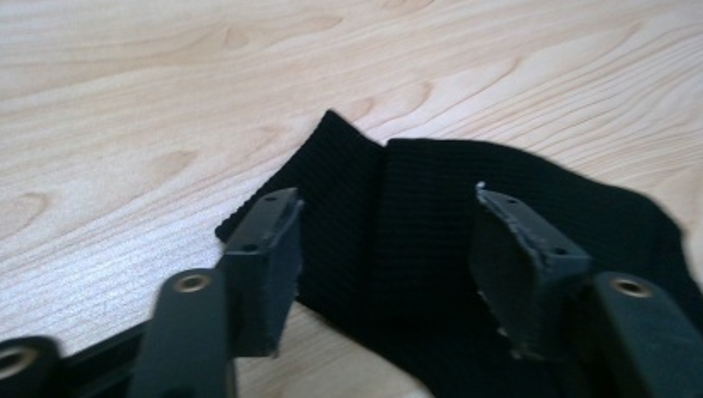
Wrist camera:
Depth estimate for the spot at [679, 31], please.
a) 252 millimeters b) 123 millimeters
a

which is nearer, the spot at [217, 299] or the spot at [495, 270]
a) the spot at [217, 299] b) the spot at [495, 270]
a

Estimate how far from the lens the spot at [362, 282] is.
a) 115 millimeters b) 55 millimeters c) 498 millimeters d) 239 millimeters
a

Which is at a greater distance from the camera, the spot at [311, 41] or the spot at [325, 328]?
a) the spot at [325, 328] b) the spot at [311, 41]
b

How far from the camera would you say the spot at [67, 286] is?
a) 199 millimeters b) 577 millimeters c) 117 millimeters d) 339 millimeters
c

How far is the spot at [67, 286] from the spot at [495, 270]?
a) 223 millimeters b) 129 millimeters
b

